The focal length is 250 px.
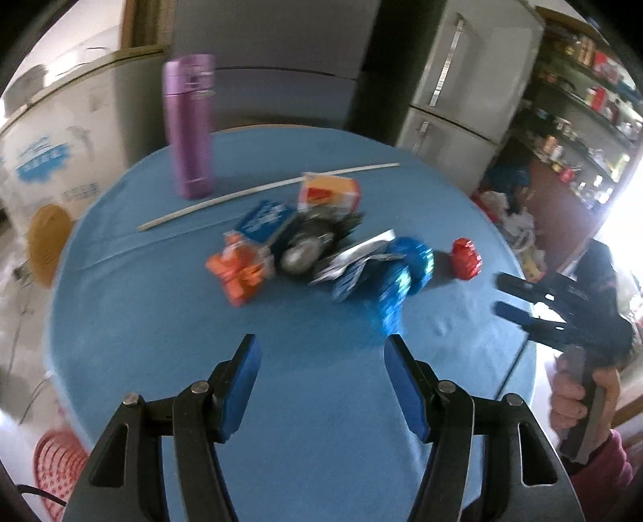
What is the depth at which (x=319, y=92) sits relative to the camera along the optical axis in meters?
0.589

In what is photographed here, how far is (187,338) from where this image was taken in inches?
8.39

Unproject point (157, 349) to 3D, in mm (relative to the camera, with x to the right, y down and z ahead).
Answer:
(-162, 73, 197)

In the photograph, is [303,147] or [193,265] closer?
[193,265]

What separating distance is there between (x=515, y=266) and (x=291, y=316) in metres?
0.494

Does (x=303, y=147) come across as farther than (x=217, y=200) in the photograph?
Yes

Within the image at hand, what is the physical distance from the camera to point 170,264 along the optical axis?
0.848 feet

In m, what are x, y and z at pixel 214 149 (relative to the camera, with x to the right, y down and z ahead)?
(-0.232, -0.273, 0.448)

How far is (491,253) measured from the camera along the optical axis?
1.372 ft

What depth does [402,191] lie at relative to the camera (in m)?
0.474

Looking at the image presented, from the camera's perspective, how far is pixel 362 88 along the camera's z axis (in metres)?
1.098

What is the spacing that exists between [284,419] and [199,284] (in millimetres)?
168

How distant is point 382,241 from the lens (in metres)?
0.274

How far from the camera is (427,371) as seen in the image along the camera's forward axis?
82 millimetres

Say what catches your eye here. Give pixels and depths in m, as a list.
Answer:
- table (160, 321): 0.215 m

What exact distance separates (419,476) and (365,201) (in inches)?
16.17

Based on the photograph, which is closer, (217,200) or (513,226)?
(217,200)

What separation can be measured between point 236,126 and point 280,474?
2.713 feet
